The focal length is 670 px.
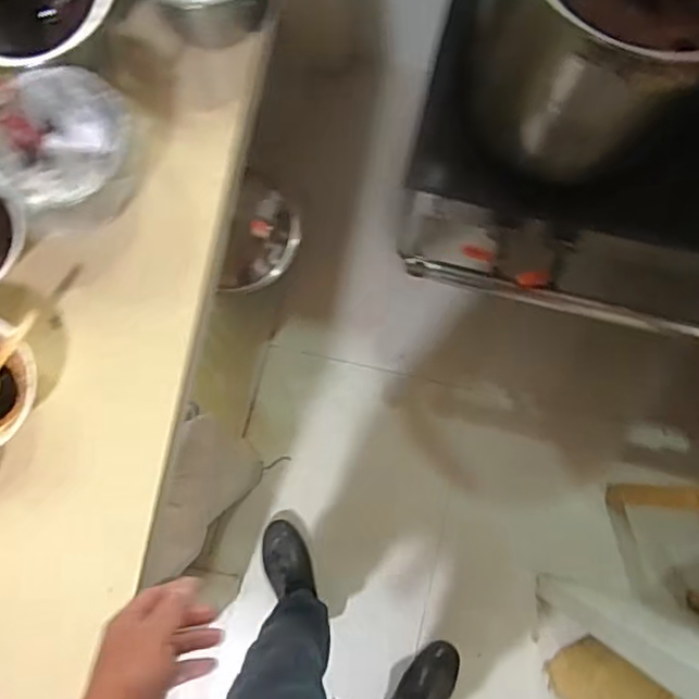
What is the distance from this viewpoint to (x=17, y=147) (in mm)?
668

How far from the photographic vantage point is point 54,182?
0.693 metres

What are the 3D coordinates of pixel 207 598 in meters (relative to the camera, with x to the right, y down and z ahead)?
(-0.283, 0.497, 1.293)

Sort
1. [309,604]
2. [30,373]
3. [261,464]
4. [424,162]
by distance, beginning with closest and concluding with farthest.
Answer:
[30,373], [424,162], [309,604], [261,464]

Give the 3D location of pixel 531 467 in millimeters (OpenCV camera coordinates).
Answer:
(376, 252, 1402)

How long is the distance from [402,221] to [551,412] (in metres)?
0.497

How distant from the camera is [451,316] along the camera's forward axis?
1.373 metres

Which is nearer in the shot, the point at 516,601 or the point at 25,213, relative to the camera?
the point at 25,213

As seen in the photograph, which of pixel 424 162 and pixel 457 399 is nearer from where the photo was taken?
pixel 424 162

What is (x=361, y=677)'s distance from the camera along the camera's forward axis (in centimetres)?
130.2

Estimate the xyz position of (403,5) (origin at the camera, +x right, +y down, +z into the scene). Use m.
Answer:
(0.096, -0.615, 1.277)

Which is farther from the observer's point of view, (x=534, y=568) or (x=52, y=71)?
(x=534, y=568)

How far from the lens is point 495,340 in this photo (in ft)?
4.533

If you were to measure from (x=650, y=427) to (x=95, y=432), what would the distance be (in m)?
1.159

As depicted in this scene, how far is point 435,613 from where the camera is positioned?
1.350m

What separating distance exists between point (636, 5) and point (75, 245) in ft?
2.350

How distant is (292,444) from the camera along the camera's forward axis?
1379 mm

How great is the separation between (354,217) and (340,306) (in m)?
0.204

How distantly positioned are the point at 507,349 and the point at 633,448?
1.106 ft

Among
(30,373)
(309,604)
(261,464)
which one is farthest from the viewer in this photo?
(261,464)

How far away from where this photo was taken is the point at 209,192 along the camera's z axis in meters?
0.687

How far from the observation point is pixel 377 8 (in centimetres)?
132.7

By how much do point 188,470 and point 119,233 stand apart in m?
0.450
